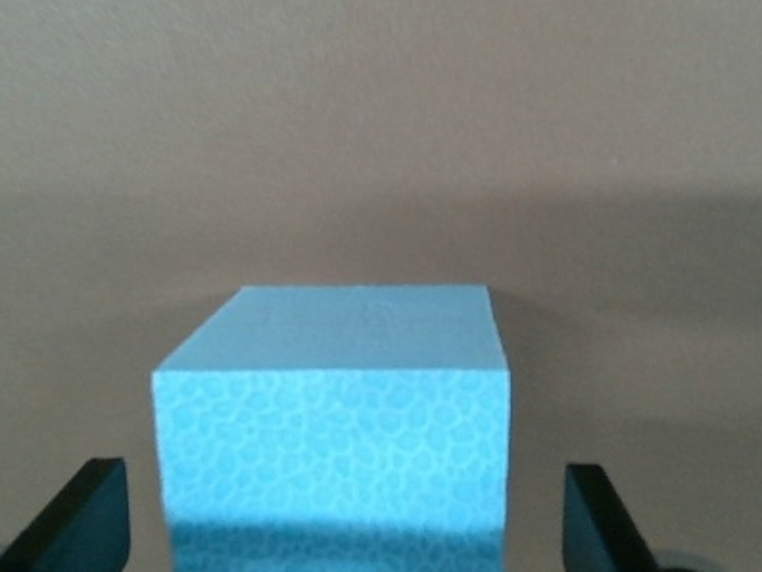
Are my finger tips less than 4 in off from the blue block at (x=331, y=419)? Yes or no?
Yes.
